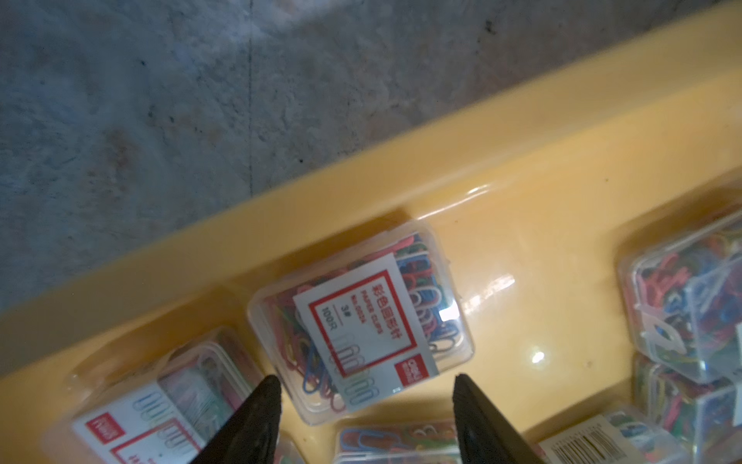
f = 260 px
gripper-frame offset to the labelled box at (361, 322), in millimeters? No need to be exact. Use signs: + is right and up and forward.
-2, 23, 5
